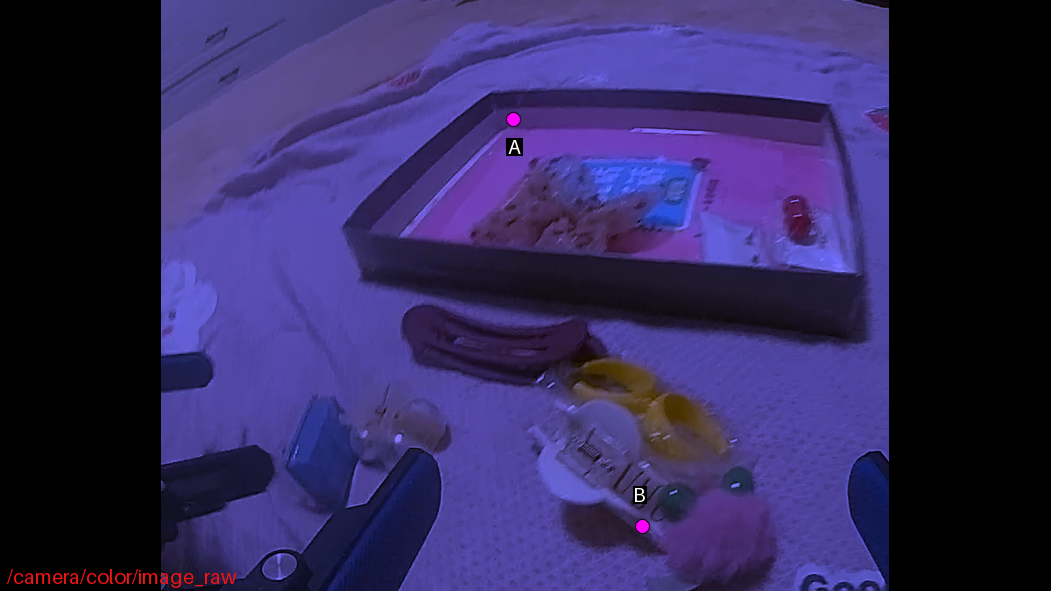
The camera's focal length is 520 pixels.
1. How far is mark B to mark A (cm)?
39.2
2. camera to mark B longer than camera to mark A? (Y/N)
N
